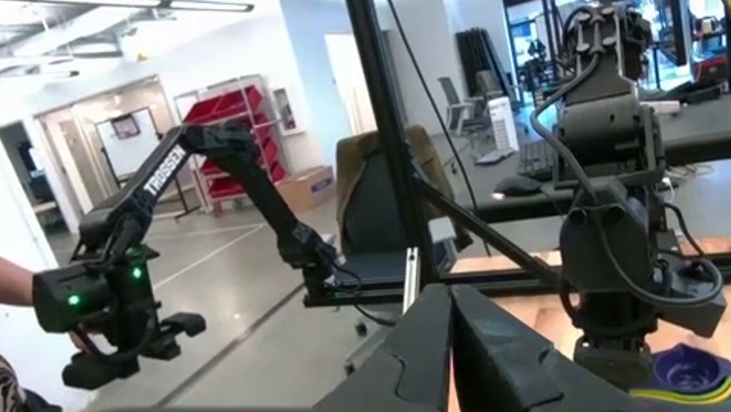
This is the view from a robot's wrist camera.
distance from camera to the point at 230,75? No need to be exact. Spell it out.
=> Six hundred three centimetres.
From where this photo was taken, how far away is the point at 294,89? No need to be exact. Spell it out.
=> Five hundred ninety-one centimetres.
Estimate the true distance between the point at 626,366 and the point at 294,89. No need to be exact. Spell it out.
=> Five hundred eighty-three centimetres.
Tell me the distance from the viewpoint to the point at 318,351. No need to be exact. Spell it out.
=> Two hundred sixty-four centimetres.
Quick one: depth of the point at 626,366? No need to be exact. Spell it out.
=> Thirty-five centimetres.
